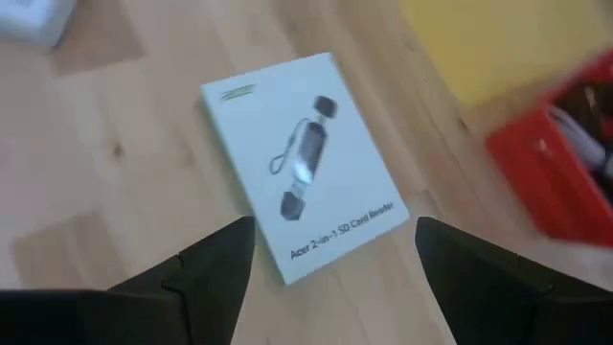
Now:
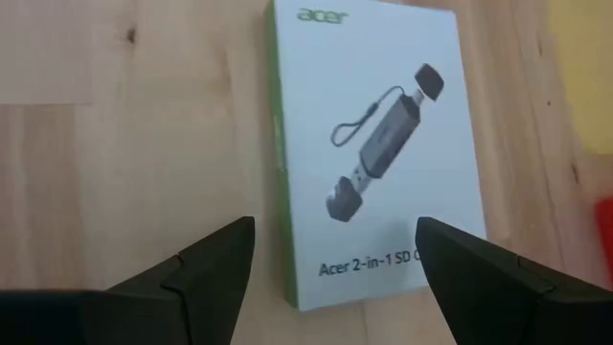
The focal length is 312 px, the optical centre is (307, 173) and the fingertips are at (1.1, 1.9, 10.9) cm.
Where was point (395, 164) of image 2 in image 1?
[319, 171]
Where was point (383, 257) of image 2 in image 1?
[330, 233]
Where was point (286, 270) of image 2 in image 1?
[271, 263]
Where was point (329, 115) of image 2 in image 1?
[264, 154]
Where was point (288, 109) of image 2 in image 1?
[236, 161]
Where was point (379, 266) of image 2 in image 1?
[330, 240]
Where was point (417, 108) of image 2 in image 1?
[322, 128]
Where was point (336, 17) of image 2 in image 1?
[248, 89]
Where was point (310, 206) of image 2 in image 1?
[271, 217]
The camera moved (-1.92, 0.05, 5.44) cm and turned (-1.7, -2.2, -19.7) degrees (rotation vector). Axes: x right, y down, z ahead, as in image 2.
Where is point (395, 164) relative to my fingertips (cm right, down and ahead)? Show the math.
Match in image 1: (319, 171)
Lens distortion: small
Corrected for the turn = (319, 171) rotated by (1.7, 2.2, 19.7) degrees = (332, 168)
Shift in x = 332 - 395 = -63 px
Pixels from centre = 332 - 307 = 25 px
Depth = (focal length · move right - pixels from centre · move ahead) / shift = (312 · (-1.92) - 25 · 5.44) / (-63) = (-599.04 - 136) / (-63) = -735.04 / (-63) = 11.7 cm
Right of the camera = (x - centre x) · depth / focal length = (395 - 307) · 11.7 / 312 = 3.3 cm
Down from the camera = (y - centre y) · depth / focal length = (164 - 173) · 11.7 / 312 = -0.3 cm
Offset = (right, down, depth) - fingertips = (3.3, -0.3, 11.7) - (1.1, 1.9, 10.9) = (2.2, -2.2, 0.8) cm
If I closed now, would that point be between the fingertips? no
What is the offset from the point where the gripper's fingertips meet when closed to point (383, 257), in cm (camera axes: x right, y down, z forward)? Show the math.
Match in image 1: (330, 233)
Lens distortion: small
Corrected for the turn = (330, 233) rotated by (1.7, 2.2, 19.7) degrees = (322, 230)
Shift in x = 322 - 383 = -61 px
Pixels from centre = 322 - 307 = 15 px
Depth = (focal length · move right - pixels from centre · move ahead) / shift = (312 · (-1.92) - 15 · 5.44) / (-61) = (-599.04 - 81.6) / (-61) = -680.64 / (-61) = 11.2 cm
Right of the camera = (x - centre x) · depth / focal length = (383 - 307) · 11.2 / 312 = 2.7 cm
Down from the camera = (y - centre y) · depth / focal length = (257 - 173) · 11.2 / 312 = 3.0 cm
Offset = (right, down, depth) - fingertips = (2.7, 3.0, 11.2) - (1.1, 1.9, 10.9) = (1.6, 1.1, 0.3) cm
If I closed now, would that point be between the fingertips? maybe
